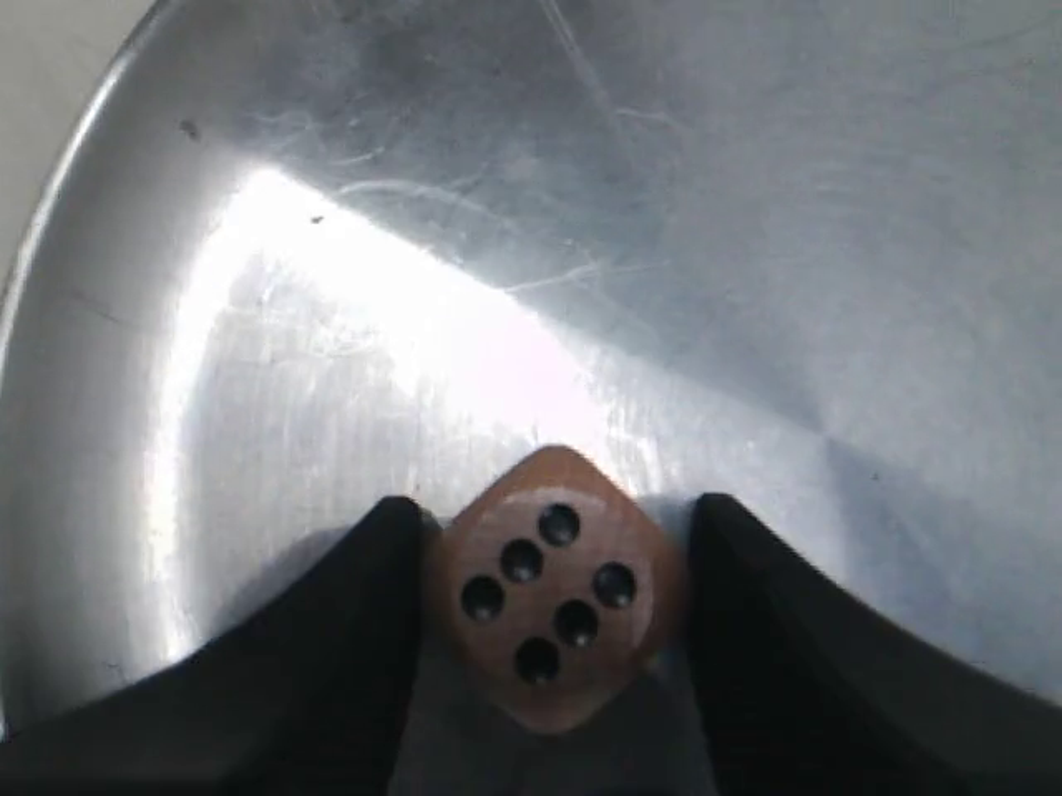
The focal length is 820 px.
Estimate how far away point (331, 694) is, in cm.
6.6
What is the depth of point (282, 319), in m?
0.12
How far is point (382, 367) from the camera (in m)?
0.12
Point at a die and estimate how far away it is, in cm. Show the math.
Pixel: (555, 587)
Edges: (468, 507), (636, 674)
Span in pixels = sqrt((636 - 468)^2 + (674 - 507)^2) = 237 px
Real span: about 3.0 cm
Distance = focal length * real span / span in pixels = 820 * 3.0 / 237 = 10.4 cm
